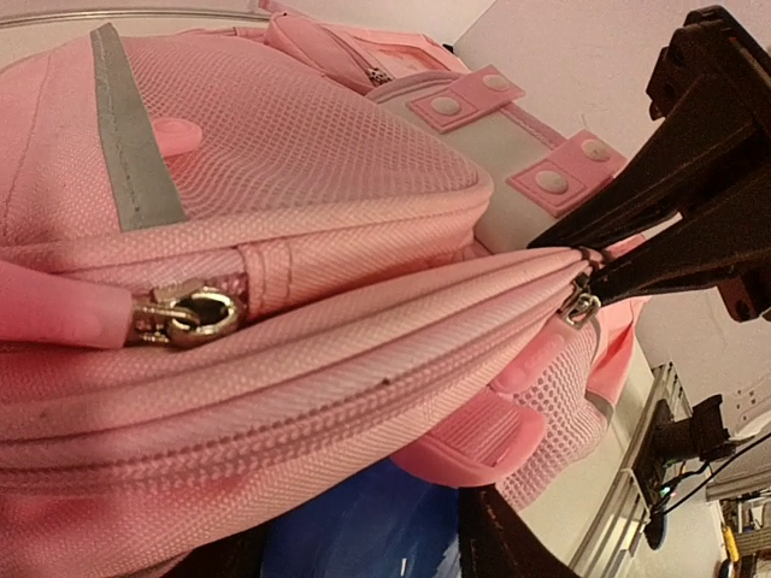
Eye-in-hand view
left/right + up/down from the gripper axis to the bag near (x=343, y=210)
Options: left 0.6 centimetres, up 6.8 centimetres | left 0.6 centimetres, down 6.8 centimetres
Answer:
left 0.6 centimetres, up 6.8 centimetres
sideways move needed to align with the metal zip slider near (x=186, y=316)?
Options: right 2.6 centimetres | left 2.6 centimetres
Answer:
left 2.6 centimetres
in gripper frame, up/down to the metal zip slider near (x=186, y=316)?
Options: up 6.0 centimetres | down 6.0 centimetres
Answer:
up 6.0 centimetres
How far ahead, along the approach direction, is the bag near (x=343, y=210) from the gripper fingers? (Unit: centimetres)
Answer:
0.8 centimetres
